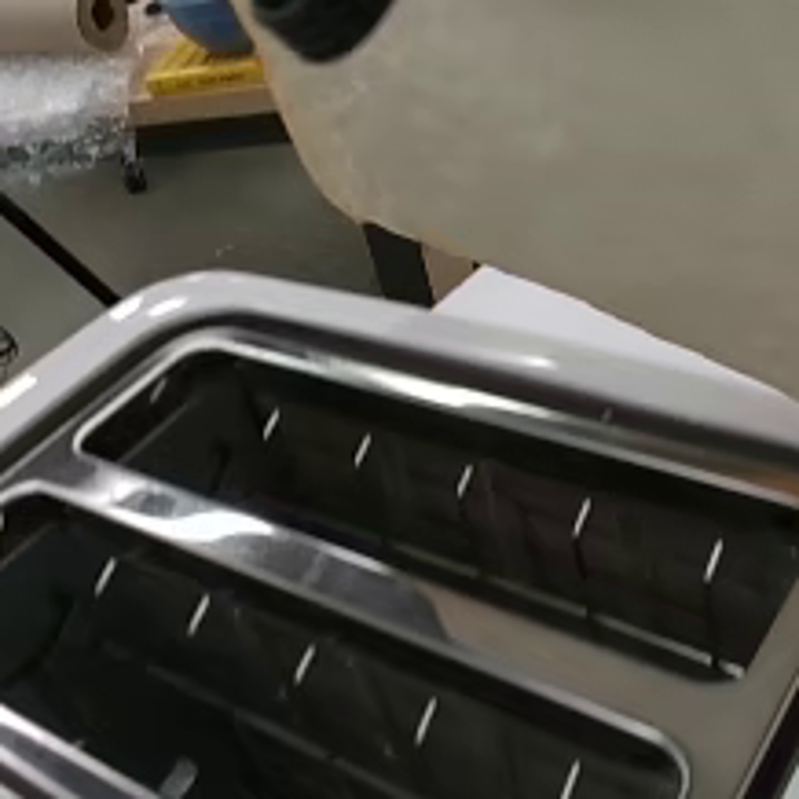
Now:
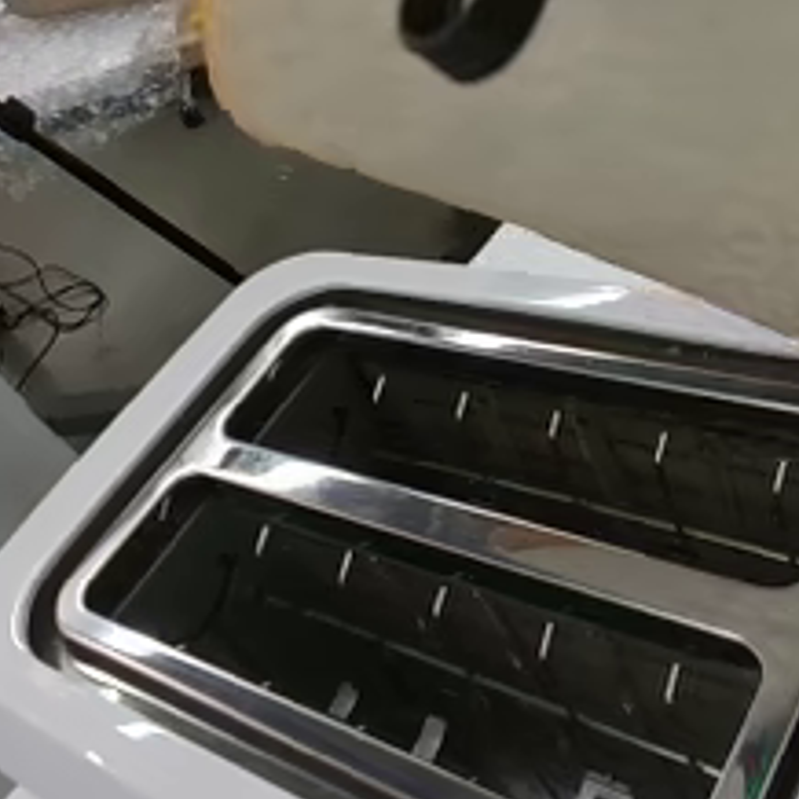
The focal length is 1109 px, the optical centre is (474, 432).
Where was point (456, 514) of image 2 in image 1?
[340, 566]
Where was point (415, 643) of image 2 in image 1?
[271, 715]
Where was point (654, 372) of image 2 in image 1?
[583, 430]
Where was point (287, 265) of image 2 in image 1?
[189, 281]
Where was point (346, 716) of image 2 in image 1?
[179, 797]
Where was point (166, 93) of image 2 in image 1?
[108, 146]
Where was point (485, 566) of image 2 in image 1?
[364, 628]
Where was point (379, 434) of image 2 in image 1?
[266, 479]
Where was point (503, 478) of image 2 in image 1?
[400, 541]
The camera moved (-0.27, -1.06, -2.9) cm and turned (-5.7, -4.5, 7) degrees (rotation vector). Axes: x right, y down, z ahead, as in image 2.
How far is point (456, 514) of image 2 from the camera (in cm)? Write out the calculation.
Match in image 1: (340, 566)
Lens distortion: small
Without the rotation = (340, 566) rotated by (5.7, 4.5, -7) degrees = (439, 465)
Parallax in y = 465 - 514 = -49 px
Pixels from centre = 465 - 432 = 33 px
Depth = (focal length * move down - pixels from centre * move ahead) / parallax = (1109 * (-1.06) - 33 * (-2.9)) / (-49) = (-1175.54 - (-95.7)) / (-49) = -1079.84 / (-49) = 22.0 cm
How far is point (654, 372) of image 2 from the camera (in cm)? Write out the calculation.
Match in image 1: (583, 430)
Lens distortion: small
Without the rotation = (583, 430) rotated by (5.7, 4.5, -7) degrees = (665, 300)
Parallax in y = 300 - 372 = -72 px
Pixels from centre = 300 - 432 = -132 px
Depth = (focal length * move down - pixels from centre * move ahead) / parallax = (1109 * (-1.06) - (-132) * (-2.9)) / (-72) = (-1175.54 - 382.8) / (-72) = -1558.34 / (-72) = 21.6 cm
